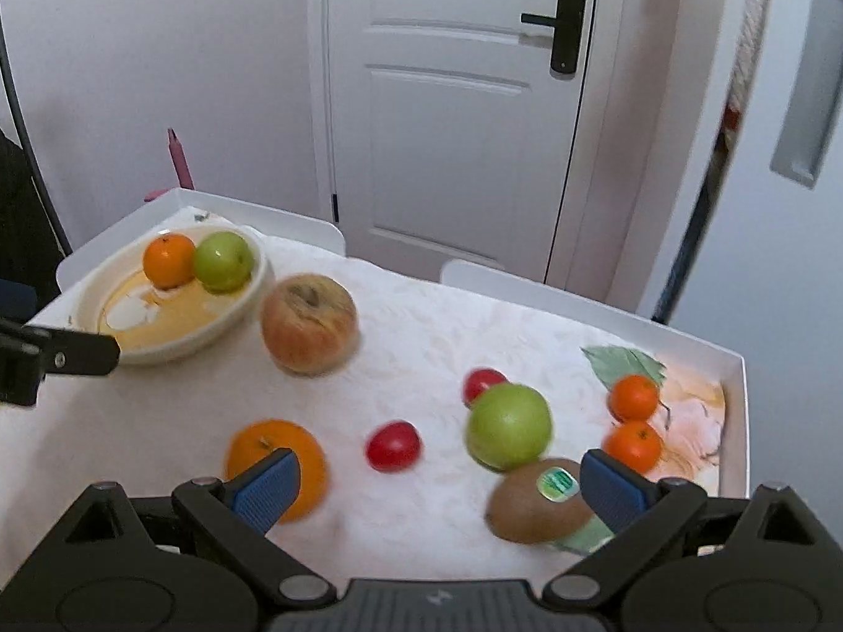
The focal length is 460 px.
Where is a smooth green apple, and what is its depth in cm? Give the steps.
Position in the image: (510, 426)
Edges: (465, 442), (549, 409)
Span in the image = sqrt((549 - 465)^2 + (442 - 409)^2) = 90 px
True span: about 5.6 cm
Depth = focal length * true span / span in the image = 460 * 5.6 / 90 = 28.6 cm
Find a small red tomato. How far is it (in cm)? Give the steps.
Position in the image: (393, 446)
Edges: (367, 461), (419, 435)
Span in the image = sqrt((419 - 367)^2 + (461 - 435)^2) = 58 px
True span: about 3.6 cm
Depth = focal length * true span / span in the image = 460 * 3.6 / 58 = 28.6 cm
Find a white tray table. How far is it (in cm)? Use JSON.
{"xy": [736, 398], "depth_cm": 30.4}
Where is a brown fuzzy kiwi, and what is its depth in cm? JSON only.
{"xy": [538, 509], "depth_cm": 23.5}
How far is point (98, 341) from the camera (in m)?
0.15
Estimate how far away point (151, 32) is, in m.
0.69
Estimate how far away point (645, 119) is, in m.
0.95
